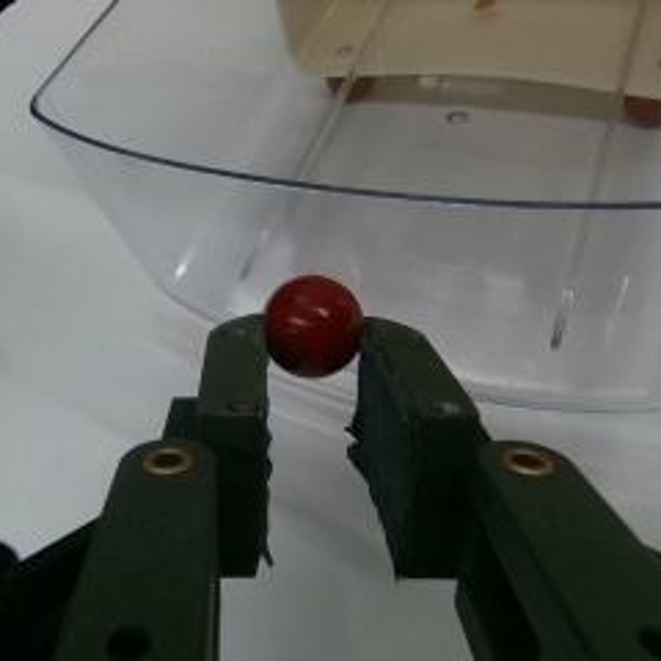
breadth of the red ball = 17 millimeters.
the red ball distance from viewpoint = 100 millimeters.
